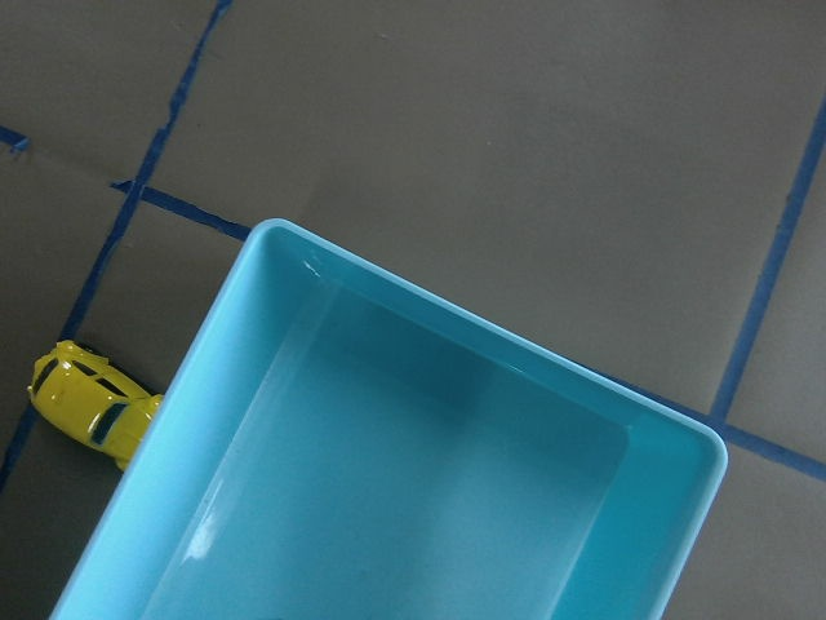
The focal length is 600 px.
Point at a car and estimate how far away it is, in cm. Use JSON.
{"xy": [101, 407], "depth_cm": 35.5}
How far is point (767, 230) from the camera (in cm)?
38.4
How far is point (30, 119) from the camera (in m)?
0.42
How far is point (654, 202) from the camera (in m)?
0.39
